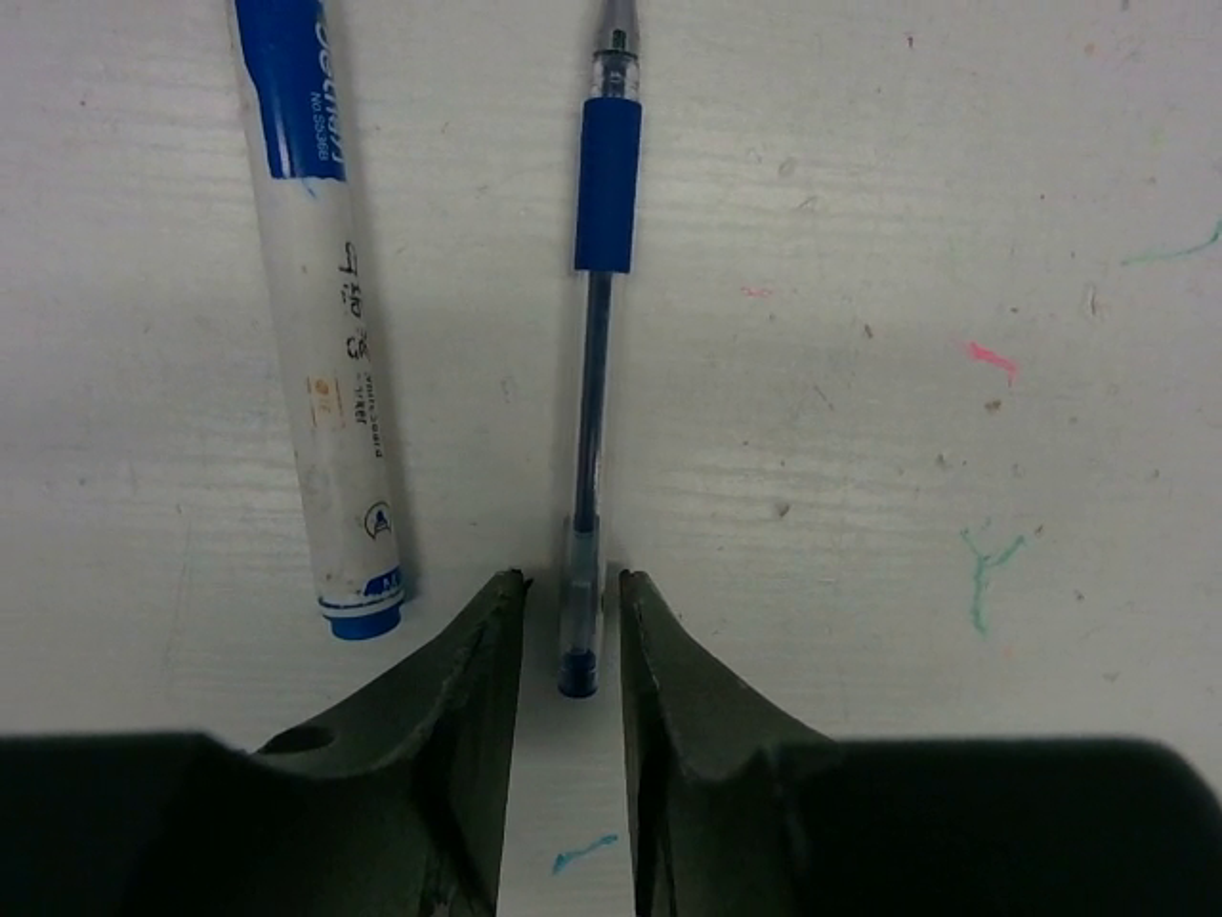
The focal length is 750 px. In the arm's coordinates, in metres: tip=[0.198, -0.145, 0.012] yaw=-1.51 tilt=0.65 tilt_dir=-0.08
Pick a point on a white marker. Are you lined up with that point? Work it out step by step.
White marker: at (287, 71)
Going straight down, the gripper lands at: (581, 586)
Gap right in the image ≈ -0.047 m
Gap up in the image ≈ 0.090 m
Image right, in the arm's axes = (cos(yaw), sin(yaw)) = (cos(-1.51), sin(-1.51)) = (0.061, -0.998)
Image up, in the arm's axes = (-sin(yaw), cos(yaw)) = (0.998, 0.061)
Move = gap right * image right + gap up * image up = -0.047 * (0.061, -0.998) + 0.090 * (0.998, 0.061) = (0.087, 0.052) m
New position = tip + move = (0.198, -0.145) + (0.087, 0.052) = (0.285, -0.093) m
Length of the move = sqrt(0.087^2 + 0.052^2) = 0.101 m
Lined up (within 0.02 m)? 0.101 >= 0.02, so no
